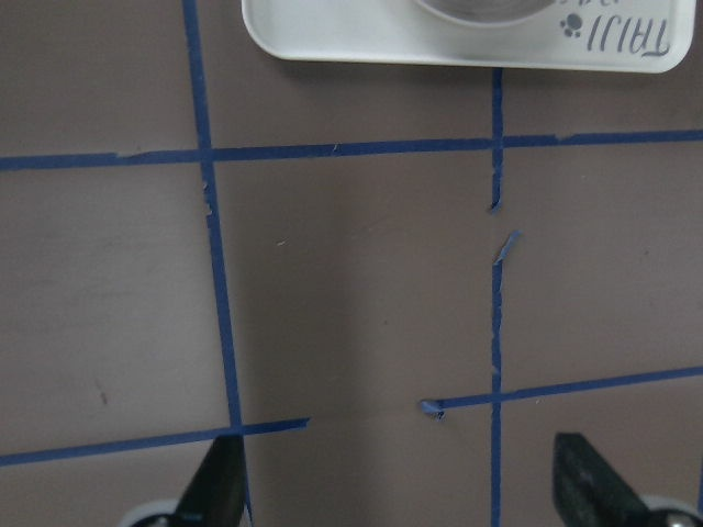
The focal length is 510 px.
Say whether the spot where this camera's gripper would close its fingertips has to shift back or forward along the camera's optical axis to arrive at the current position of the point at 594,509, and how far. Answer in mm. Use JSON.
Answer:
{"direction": "back", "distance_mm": 41}

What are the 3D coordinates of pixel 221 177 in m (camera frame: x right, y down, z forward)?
(-0.103, -0.069, 0.395)

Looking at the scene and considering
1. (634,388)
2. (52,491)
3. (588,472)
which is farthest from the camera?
(634,388)

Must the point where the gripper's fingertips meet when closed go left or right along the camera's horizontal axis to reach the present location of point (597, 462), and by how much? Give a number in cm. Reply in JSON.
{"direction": "right", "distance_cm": 4.7}

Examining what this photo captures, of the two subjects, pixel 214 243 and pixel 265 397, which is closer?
pixel 214 243

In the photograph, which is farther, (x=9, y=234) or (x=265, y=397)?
(x=265, y=397)

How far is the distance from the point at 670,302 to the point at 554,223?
0.157m

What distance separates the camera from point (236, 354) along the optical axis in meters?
0.425

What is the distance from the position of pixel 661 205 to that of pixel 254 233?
14.63 inches

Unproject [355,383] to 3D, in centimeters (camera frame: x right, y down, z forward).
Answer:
(0.1, 10.4, 45.0)

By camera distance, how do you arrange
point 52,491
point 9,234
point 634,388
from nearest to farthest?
point 9,234 → point 52,491 → point 634,388

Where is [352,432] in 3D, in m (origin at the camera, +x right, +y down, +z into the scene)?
(-0.002, 0.150, 0.460)

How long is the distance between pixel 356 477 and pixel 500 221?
266 mm

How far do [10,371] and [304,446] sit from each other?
244 mm

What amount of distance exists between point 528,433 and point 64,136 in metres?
0.475

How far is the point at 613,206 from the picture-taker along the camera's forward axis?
1.510 ft

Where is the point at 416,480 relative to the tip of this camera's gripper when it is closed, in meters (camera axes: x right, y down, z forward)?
(0.047, 0.146, 0.323)

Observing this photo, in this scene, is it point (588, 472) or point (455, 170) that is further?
point (455, 170)

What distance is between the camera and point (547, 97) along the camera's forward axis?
0.430 meters

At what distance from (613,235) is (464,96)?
19.1 cm

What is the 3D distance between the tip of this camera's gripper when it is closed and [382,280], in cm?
27.8

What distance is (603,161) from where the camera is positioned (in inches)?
17.74

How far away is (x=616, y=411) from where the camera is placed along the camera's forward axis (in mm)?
510

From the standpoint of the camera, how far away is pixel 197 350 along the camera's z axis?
41.9 centimetres

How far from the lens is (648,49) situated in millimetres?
439

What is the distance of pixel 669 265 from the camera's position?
1.592 feet

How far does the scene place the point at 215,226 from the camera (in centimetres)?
40.2
